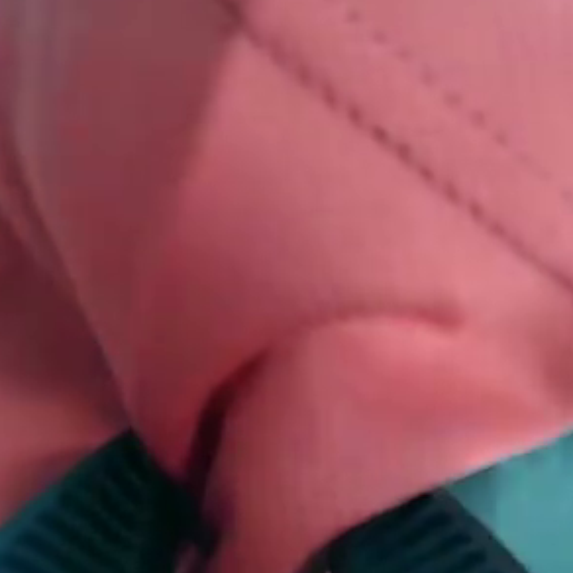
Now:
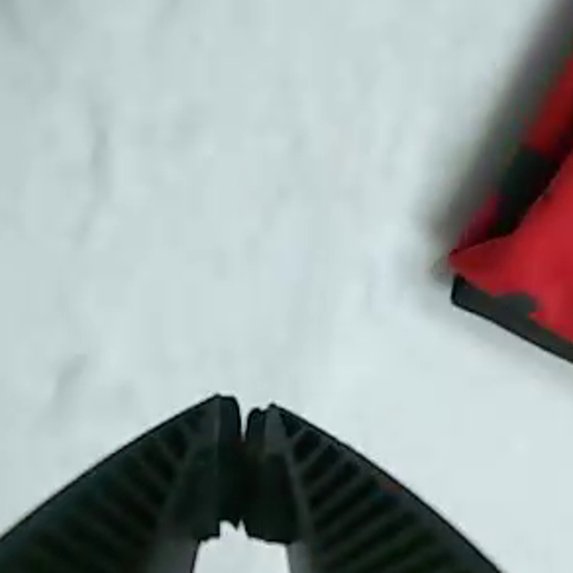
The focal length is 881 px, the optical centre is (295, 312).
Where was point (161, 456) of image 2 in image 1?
on the gripper
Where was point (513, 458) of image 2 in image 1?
out of view
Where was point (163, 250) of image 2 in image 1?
hidden
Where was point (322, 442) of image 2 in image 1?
on the gripper
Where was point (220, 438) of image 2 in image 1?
on the gripper
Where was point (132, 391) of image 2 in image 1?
out of view
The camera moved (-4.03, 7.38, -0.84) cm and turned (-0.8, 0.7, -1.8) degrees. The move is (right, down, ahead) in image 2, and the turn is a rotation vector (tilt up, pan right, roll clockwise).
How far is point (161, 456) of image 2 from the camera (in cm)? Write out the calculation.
In image 1: it moves with the camera, so can't triangulate
Depth ≈ 12.1 cm
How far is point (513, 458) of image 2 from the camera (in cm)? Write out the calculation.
In image 1: out of view, so can't triangulate
Depth ≈ 26.9 cm
